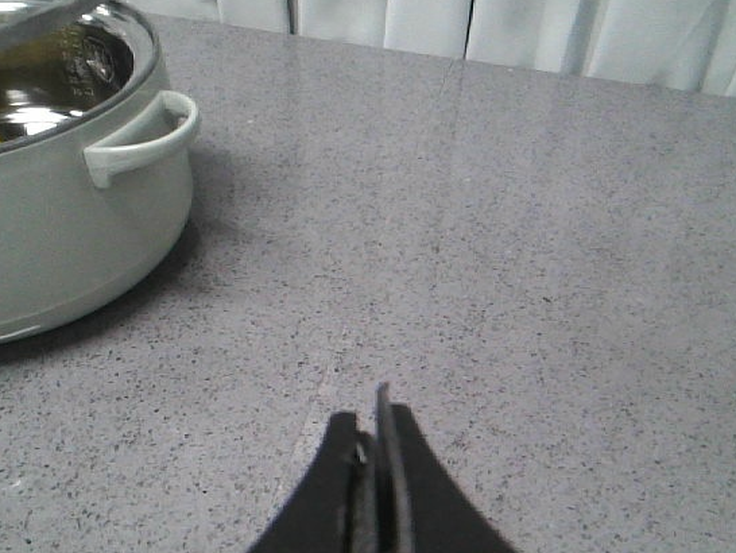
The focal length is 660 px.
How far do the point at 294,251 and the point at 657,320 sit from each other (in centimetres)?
24.7

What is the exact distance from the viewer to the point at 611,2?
0.653 m

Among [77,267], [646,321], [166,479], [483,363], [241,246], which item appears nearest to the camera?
[166,479]

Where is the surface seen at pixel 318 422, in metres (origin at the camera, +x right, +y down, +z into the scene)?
(-0.027, 0.081, 0.365)

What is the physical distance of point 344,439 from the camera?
0.100 m

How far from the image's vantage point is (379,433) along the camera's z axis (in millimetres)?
107

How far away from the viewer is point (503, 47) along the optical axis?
2.335 ft

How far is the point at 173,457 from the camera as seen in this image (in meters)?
0.344

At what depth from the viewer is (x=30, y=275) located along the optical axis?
0.353 m

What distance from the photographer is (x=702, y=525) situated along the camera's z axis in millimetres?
331

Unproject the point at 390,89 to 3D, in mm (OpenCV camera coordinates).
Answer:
(22, -188, 669)

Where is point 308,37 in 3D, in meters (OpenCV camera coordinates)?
(-0.068, -0.271, 0.755)

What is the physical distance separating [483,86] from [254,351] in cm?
41.1

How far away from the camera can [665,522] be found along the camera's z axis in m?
0.330

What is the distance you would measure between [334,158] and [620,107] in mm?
298

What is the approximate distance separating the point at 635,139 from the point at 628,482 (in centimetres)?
36.9

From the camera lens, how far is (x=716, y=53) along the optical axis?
66.4cm

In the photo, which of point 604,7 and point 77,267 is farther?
point 604,7

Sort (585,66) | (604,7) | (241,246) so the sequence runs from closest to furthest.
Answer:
(241,246) < (604,7) < (585,66)

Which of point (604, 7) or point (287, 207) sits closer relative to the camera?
point (287, 207)

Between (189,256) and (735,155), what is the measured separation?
479mm

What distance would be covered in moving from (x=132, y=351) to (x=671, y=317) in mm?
342

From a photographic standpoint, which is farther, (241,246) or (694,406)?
(241,246)
